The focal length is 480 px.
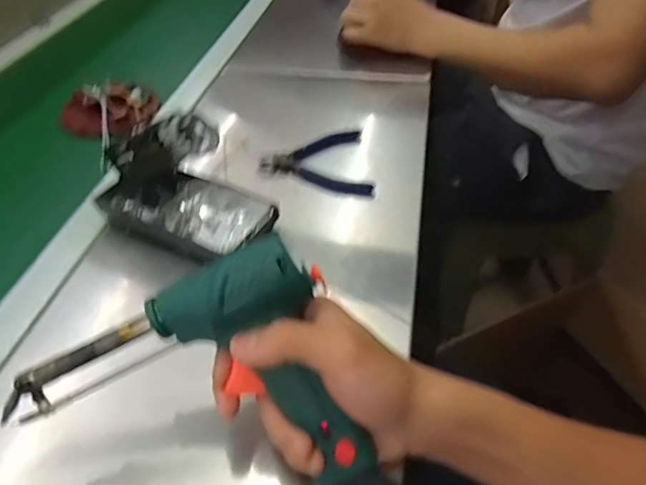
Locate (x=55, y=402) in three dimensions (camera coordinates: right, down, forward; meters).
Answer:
(-0.153, 0.092, 0.272)

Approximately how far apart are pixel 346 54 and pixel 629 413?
0.791 metres

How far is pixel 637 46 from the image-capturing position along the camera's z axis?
1.712ft

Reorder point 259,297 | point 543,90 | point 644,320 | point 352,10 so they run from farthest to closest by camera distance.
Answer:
point 644,320, point 352,10, point 543,90, point 259,297

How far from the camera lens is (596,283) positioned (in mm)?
838

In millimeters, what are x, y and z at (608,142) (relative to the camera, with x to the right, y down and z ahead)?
(414, -145, 691)

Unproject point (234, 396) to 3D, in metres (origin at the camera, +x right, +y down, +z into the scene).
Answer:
(-0.051, 0.088, 0.273)

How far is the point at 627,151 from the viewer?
69.4cm

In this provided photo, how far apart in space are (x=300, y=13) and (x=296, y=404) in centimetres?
106.5

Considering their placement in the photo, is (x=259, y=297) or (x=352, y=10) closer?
(x=259, y=297)

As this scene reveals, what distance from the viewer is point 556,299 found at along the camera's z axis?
897 mm

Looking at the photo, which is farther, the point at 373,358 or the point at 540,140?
the point at 540,140

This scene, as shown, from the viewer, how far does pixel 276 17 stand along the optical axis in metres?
1.146

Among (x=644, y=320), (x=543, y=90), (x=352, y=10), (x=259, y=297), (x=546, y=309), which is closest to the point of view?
(x=259, y=297)

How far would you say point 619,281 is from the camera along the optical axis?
4.905ft

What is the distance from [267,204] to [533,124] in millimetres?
515

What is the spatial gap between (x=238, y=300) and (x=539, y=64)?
53.9 cm

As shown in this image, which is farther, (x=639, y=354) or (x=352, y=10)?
(x=639, y=354)

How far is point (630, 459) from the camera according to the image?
0.282m

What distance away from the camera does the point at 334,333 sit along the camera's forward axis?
25.5 centimetres

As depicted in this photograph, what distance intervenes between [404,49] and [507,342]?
650 mm

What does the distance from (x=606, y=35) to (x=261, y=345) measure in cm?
52.6

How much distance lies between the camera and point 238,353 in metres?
0.251
